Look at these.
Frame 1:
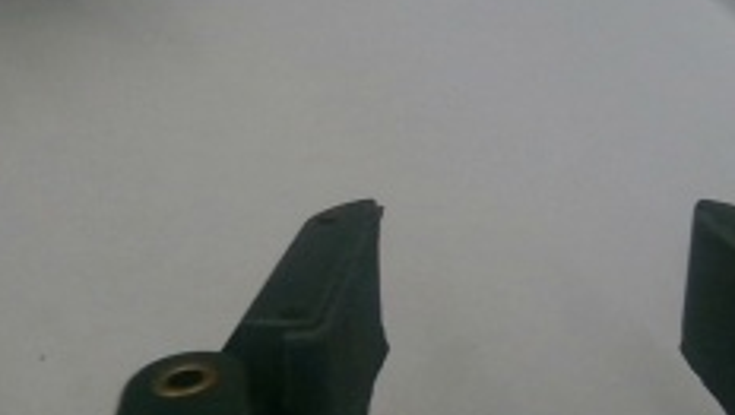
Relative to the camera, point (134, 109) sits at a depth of 264 mm.
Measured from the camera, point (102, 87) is 275 mm away.
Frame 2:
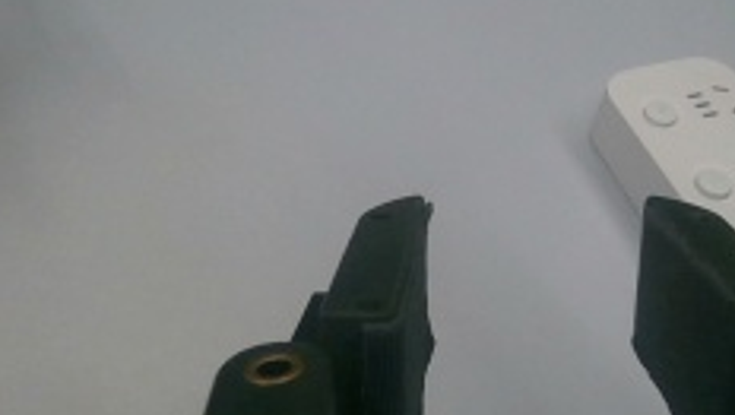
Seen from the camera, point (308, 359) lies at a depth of 71 mm.
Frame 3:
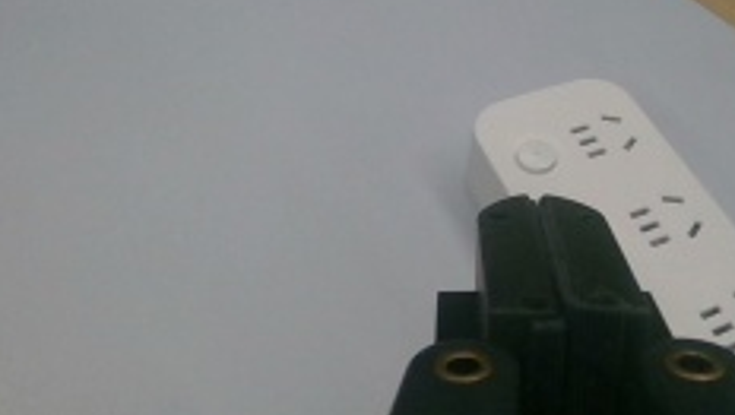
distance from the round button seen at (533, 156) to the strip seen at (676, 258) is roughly 60 mm
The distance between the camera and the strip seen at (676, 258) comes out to 213 mm.
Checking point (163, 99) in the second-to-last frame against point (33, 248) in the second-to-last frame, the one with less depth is point (33, 248) in the second-to-last frame.
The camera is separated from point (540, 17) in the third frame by 333 mm.
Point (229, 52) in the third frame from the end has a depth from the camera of 286 mm.
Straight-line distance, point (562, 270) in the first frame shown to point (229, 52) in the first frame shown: 163 mm.
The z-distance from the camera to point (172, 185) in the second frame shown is 304 mm.
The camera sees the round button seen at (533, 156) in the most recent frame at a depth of 238 mm.
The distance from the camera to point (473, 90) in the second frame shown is 337 mm.
